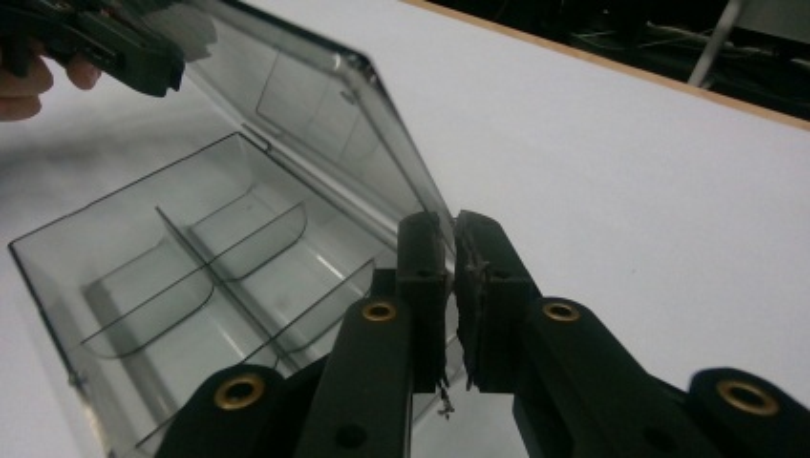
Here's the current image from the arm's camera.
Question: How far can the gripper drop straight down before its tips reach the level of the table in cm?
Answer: 9.9

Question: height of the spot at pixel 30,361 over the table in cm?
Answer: 0.0

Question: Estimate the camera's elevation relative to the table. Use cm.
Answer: 18.7

